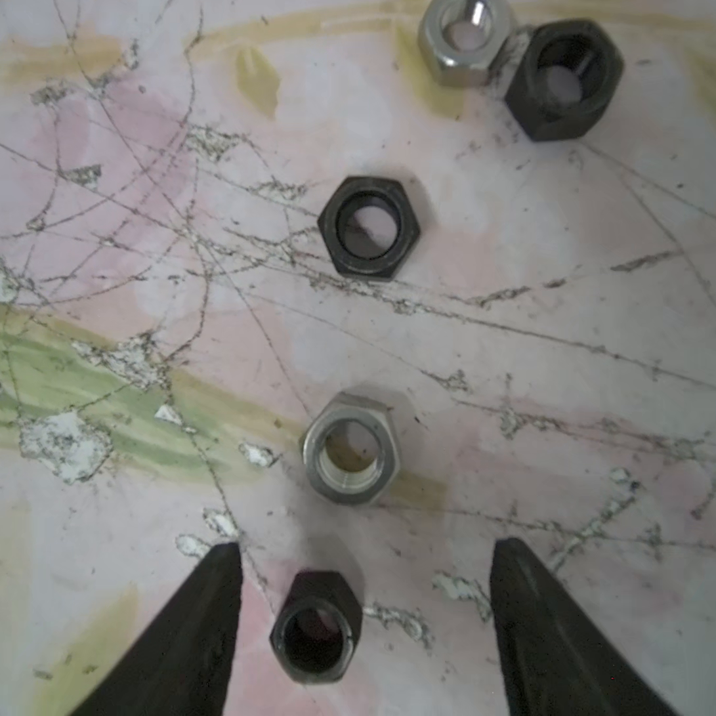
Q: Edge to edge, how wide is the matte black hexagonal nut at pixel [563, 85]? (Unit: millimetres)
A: 23 millimetres
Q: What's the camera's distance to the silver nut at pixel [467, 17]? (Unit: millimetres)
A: 119 millimetres
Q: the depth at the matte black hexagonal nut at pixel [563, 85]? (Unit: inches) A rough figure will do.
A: 5 inches
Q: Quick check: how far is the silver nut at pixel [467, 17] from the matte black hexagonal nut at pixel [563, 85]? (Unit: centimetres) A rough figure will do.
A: 3 centimetres
